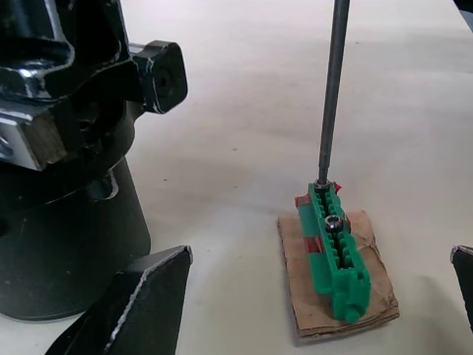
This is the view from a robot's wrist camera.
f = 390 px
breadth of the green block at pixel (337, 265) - 0.013 m
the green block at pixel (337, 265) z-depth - 0.098 m
